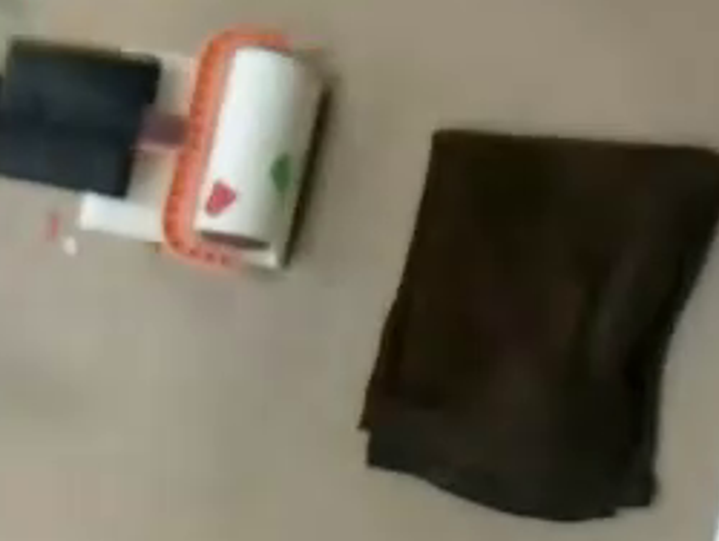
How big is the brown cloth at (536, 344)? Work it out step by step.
Actual span: about 16.3 cm
Edges: (494, 508), (588, 143)
Apparent span = sqrt((588 - 494)^2 + (508 - 143)^2) = 377 px
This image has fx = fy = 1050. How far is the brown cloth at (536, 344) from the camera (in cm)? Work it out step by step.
Distance from the camera = focal length * actual span / apparent span = 1050 * 16.3 / 377 = 45.4 cm
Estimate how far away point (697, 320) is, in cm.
40.6
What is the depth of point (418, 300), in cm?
49.9
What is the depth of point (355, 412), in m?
0.524
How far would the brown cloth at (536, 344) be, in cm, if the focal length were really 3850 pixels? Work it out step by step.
Distance from the camera = focal length * actual span / apparent span = 3850 * 16.3 / 377 = 166.5 cm
